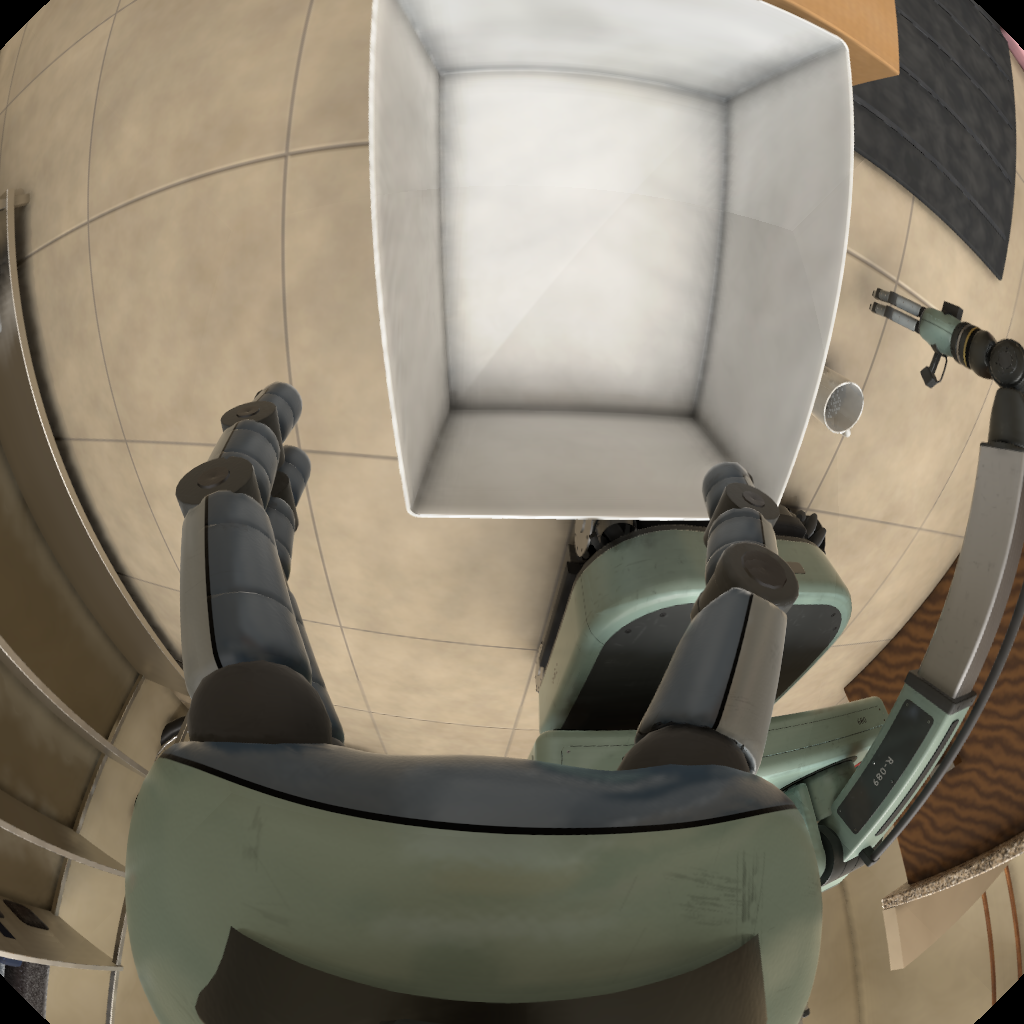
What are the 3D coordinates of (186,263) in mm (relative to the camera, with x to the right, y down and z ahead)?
(-515, -393, 430)

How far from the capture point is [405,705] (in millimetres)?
1161

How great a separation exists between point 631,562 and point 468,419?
11.41 inches

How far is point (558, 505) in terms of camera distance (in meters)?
0.40

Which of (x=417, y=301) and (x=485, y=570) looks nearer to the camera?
(x=417, y=301)

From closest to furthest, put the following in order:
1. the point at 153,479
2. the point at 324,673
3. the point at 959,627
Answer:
the point at 959,627
the point at 153,479
the point at 324,673

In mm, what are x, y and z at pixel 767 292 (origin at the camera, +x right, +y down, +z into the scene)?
(277, -238, 347)

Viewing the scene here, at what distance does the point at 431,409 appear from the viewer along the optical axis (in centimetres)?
46.3

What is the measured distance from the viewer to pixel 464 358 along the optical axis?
0.55 metres

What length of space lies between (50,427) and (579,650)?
1350 mm

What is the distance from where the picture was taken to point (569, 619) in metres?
0.60

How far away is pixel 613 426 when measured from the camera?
0.55m

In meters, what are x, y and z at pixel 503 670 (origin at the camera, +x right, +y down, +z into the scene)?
(-0.022, 0.405, 1.010)

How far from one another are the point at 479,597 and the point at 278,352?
59.6cm

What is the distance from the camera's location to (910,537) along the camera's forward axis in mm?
732

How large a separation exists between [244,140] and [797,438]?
0.80m

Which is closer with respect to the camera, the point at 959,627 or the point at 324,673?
the point at 959,627

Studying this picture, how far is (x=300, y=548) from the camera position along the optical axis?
2.544 feet

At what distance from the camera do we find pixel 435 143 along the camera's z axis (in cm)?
35.0

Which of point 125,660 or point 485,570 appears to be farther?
point 125,660

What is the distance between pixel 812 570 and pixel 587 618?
34.1cm

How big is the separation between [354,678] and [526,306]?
106.0cm

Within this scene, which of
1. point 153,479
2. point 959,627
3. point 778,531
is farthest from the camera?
point 153,479
